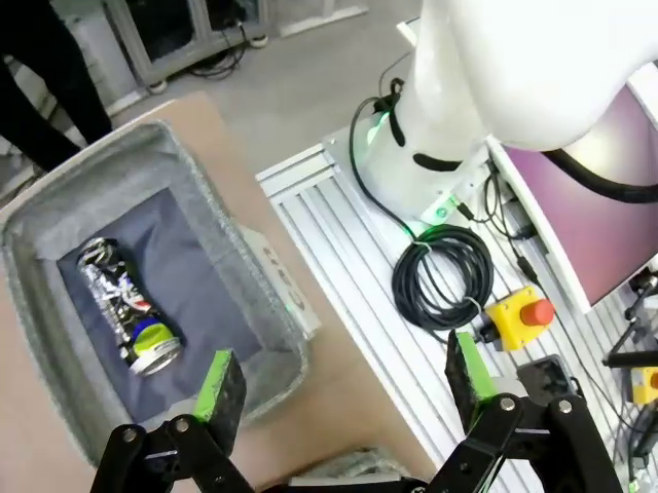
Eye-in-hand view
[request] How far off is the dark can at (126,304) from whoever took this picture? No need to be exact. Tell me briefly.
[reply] Roughly 30 cm.
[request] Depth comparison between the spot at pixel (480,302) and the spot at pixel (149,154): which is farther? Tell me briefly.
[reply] The spot at pixel (480,302) sits farther back.
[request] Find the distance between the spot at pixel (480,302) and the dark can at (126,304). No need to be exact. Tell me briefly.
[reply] Roughly 46 cm in a straight line.
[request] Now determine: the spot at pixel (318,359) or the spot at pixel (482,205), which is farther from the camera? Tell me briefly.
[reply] The spot at pixel (482,205) is deeper.
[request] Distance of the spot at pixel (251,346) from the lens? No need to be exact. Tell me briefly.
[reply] Maybe 35 cm.
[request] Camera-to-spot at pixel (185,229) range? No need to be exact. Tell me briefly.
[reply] Close to 37 cm.
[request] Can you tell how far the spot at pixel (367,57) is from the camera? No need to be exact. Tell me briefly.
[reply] About 160 cm from the camera.
